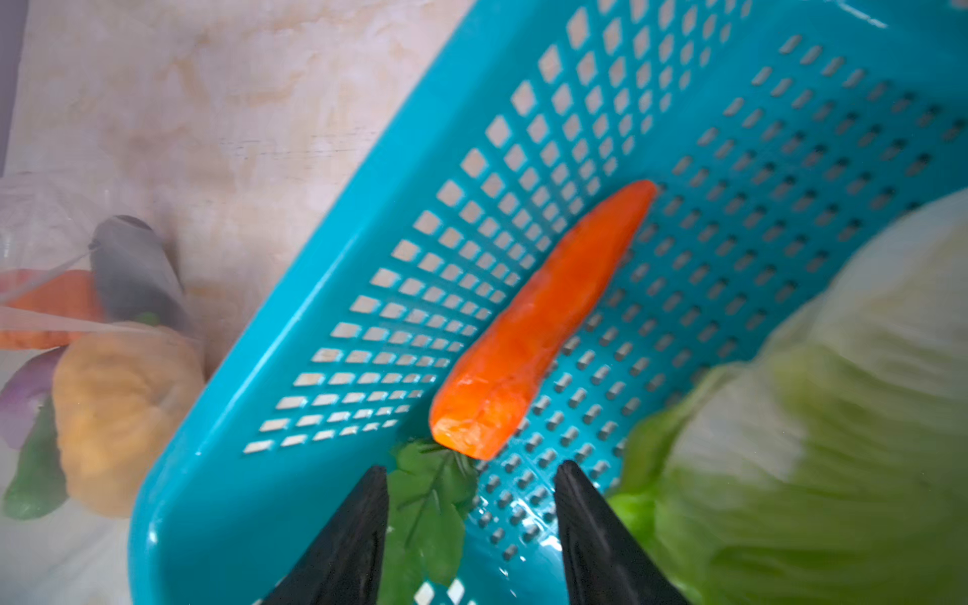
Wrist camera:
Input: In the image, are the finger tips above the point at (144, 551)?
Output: Yes.
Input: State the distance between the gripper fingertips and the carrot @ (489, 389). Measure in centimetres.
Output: 5.7 centimetres.
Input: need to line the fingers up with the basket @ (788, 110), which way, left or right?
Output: For the basket @ (788, 110), it's right.
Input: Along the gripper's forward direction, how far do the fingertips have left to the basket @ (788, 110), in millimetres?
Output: 96 millimetres along the approach axis.
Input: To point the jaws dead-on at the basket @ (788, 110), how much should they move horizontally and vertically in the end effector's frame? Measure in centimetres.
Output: It's 13.7 centimetres right and 8.5 centimetres up.
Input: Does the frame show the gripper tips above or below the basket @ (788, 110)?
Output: In the frame, the gripper tips are below the basket @ (788, 110).
